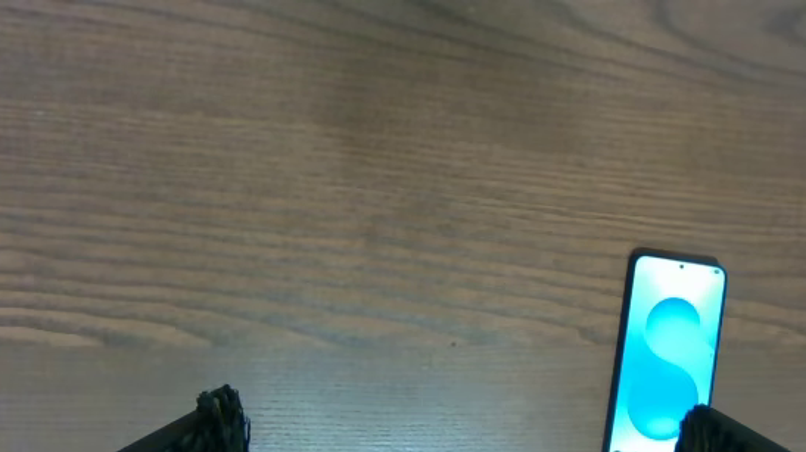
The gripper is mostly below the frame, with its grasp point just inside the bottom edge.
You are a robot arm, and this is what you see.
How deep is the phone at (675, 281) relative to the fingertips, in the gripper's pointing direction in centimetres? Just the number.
23.2
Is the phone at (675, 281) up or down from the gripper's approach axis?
down
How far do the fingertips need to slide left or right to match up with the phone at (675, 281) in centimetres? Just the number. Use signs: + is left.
-15.3
